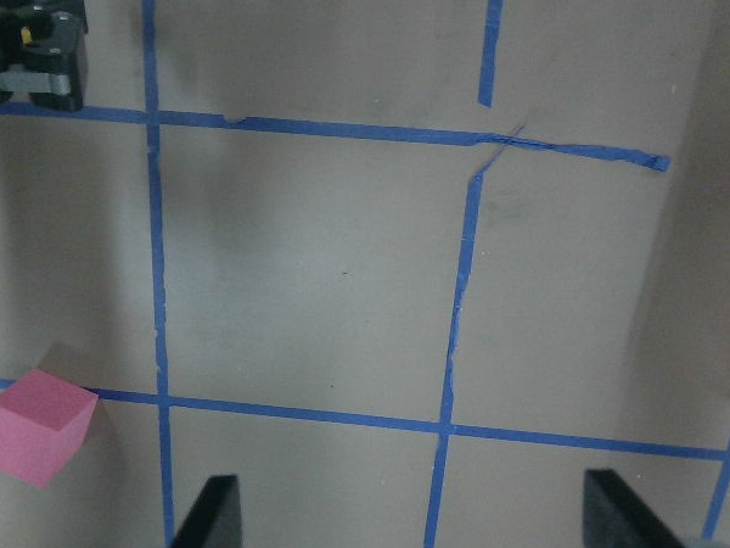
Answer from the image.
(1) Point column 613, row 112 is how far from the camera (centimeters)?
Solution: 39.6 centimeters
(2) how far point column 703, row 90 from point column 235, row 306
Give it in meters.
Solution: 0.377 meters
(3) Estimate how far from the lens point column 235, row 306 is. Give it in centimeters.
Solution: 45.6 centimeters
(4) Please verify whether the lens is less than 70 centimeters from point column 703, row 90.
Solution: yes
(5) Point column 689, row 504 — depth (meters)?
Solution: 0.476 meters
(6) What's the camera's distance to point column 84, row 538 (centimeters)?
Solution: 53.4 centimeters
